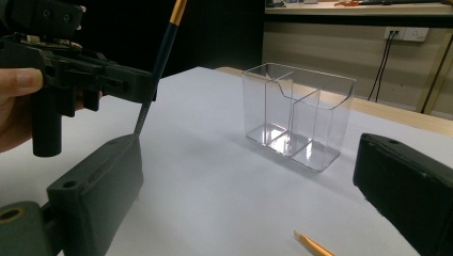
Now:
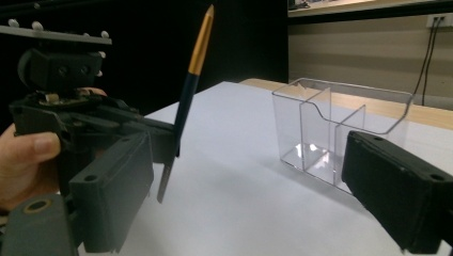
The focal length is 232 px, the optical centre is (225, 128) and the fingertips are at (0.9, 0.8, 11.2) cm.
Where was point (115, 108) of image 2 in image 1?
[95, 58]
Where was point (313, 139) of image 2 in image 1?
[275, 119]
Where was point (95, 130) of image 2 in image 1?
[79, 70]
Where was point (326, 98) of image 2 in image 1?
[289, 86]
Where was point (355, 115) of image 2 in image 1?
[311, 97]
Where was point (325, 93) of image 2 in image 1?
[288, 79]
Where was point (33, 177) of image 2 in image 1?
[7, 117]
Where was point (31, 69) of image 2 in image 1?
[14, 8]
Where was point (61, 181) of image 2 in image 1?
[35, 129]
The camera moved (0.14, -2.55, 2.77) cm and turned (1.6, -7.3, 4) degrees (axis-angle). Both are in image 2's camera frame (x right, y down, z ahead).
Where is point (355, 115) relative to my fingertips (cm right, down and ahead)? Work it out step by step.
Same point in image 1: (311, 97)
Lens distortion: small
Without the rotation = (311, 97) rotated by (-1.6, 7.3, -4) degrees = (344, 95)
Parallax in y = 95 − 115 = -20 px
Pixels from centre = 95 − 128 = -33 px
Depth = (focal length × move down − pixels from centre × move ahead) / parallax = (232 × (-2.55) − (-33) × 2.77) / (-20) = (-591.6 − (-91.41)) / (-20) = -500.19 / (-20) = 25.0 cm
Right of the camera = (x − centre x) × depth / focal length = (355 − 225) × 25.0 / 232 = 14.0 cm
Down from the camera = (y − centre y) × depth / focal length = (115 − 128) × 25.0 / 232 = -1.4 cm
From the fingertips = (right, down, depth) − fingertips = (14.0, -1.4, 25.0) − (0.9, 0.8, 11.2) = (13.1, -2.2, 13.8) cm
If I closed now, would that point be between the fingertips? no
